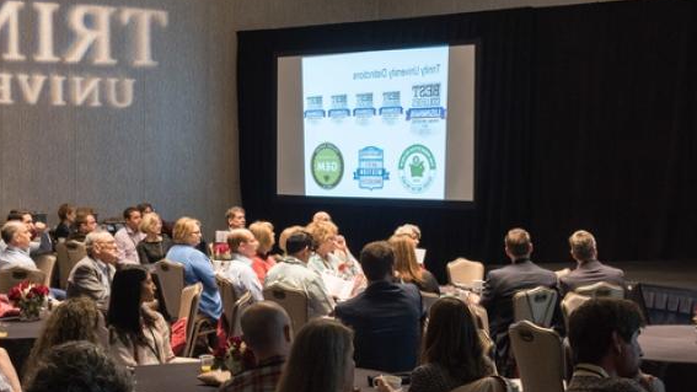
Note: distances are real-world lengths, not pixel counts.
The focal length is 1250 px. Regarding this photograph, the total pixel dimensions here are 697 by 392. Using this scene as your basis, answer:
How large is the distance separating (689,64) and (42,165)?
24.9 feet

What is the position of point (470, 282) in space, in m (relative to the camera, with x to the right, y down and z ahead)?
(0.96, 0.68, 9.93)

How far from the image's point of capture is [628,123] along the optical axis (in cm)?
1319

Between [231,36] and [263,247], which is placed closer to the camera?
[263,247]

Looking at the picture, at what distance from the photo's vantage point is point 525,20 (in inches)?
531

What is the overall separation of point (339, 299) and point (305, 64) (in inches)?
280

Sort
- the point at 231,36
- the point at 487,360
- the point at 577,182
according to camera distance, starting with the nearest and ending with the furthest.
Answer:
the point at 487,360, the point at 577,182, the point at 231,36

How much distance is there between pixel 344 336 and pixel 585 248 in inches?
199

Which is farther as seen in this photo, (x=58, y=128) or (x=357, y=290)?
(x=58, y=128)

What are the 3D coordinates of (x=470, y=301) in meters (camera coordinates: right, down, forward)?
(0.80, 0.70, 8.27)

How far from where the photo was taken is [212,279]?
9040 mm

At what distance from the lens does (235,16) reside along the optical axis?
1660cm

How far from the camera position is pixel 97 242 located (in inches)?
319

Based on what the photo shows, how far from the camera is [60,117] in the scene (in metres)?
15.2

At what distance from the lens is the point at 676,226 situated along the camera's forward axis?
12808 mm

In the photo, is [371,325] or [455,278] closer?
[371,325]

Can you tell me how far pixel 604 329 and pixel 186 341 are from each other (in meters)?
4.67

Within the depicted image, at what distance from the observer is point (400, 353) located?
6.23 meters

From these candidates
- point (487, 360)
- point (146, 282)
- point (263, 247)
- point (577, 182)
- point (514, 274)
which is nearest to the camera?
point (487, 360)

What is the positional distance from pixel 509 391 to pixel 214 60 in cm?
1280

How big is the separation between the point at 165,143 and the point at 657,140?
20.8ft

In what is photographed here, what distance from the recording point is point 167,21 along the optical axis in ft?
52.6

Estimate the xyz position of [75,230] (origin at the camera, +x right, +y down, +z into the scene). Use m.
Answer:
(-2.78, 0.35, 12.78)
